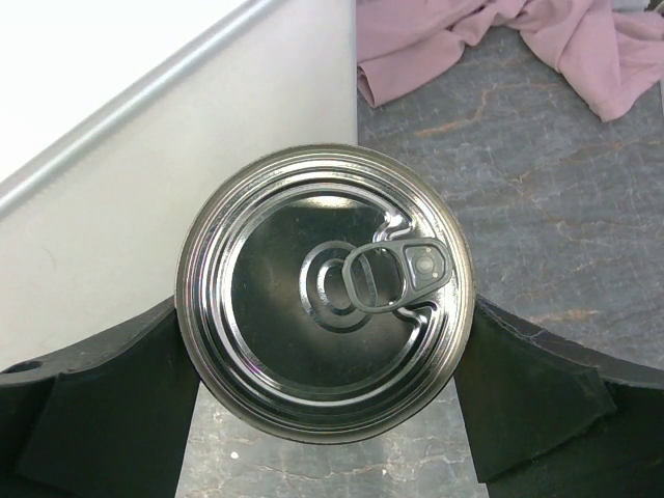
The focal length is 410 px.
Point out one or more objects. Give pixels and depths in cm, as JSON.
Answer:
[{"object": "tall can", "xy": [270, 332], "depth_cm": 11.6}]

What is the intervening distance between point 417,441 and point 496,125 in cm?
37.6

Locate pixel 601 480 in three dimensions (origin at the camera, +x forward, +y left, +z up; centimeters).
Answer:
(6.7, -4.5, -3.8)

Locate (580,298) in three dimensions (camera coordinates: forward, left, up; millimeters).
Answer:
(438, -271, -52)

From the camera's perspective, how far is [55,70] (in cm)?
18.2

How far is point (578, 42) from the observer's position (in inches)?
18.42

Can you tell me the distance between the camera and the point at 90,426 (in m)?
0.073

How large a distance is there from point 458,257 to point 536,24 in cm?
50.8

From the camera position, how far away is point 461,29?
494 mm

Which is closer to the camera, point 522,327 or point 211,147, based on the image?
point 522,327

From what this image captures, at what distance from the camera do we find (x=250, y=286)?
4.59 inches

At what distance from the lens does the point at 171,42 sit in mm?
179

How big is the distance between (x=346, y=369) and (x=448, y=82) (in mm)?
485

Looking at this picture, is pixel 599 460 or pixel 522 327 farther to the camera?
pixel 522 327

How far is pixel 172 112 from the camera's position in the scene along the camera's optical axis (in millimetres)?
201

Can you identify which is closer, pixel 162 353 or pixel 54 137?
pixel 162 353

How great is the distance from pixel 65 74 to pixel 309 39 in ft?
0.409

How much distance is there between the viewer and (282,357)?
0.115 metres
